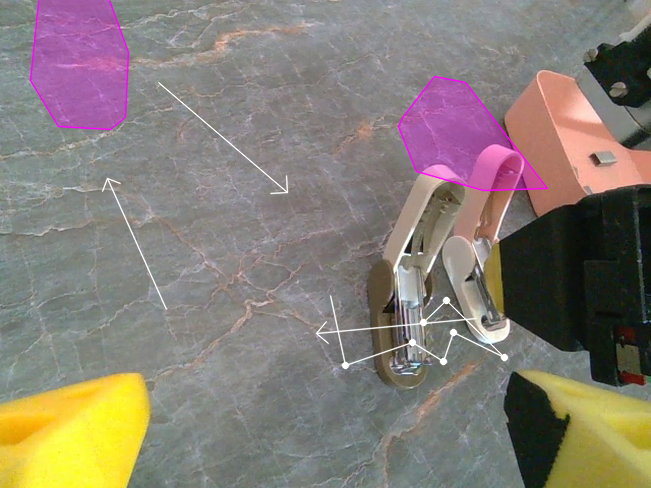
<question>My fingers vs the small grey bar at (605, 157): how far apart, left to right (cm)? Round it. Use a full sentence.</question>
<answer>The sideways correction needed to align the end effector with the small grey bar at (605, 157) is 26 centimeters right.</answer>
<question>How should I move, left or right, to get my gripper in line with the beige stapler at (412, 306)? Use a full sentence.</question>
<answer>To grasp the beige stapler at (412, 306), the jaws have to slide right.</answer>
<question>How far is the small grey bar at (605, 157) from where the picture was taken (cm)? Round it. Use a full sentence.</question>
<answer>The distance from the camera to the small grey bar at (605, 157) is 37 centimeters.</answer>
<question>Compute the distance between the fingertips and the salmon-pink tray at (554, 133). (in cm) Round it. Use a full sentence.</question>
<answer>The Euclidean distance from the gripper fingertips to the salmon-pink tray at (554, 133) is 29 centimeters.</answer>
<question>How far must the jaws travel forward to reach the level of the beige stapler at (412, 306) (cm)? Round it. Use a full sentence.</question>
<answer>The axial distance from the jaws to the beige stapler at (412, 306) is 11 centimeters.</answer>
